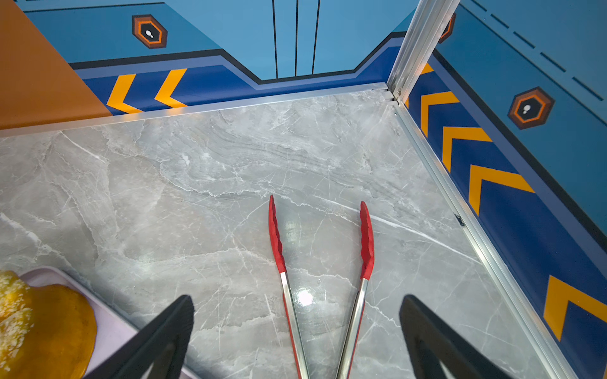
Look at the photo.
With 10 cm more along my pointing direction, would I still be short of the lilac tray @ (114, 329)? no
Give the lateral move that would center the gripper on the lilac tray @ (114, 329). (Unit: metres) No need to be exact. left by 0.20 m
